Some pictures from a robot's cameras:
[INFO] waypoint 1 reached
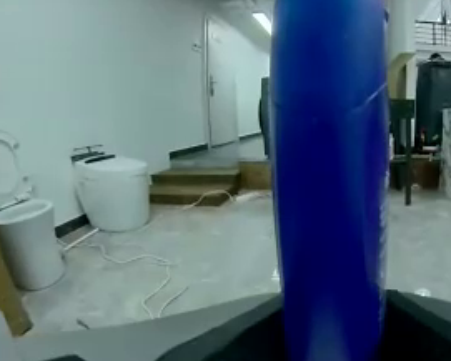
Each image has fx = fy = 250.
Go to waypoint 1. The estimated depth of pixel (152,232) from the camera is 6.5 ft.
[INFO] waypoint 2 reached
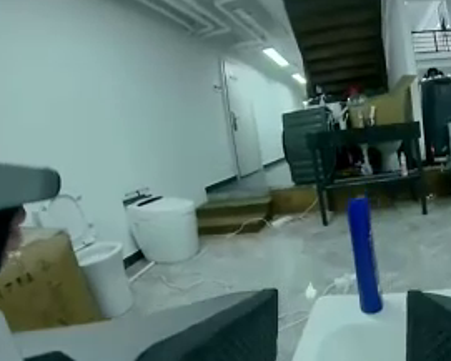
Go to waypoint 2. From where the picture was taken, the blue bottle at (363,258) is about 1.0 ft away.
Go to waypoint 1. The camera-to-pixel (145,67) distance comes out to 9.3 ft.
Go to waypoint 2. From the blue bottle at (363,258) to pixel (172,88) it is 10.7 ft.
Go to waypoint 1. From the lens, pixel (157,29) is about 9.4 ft away.
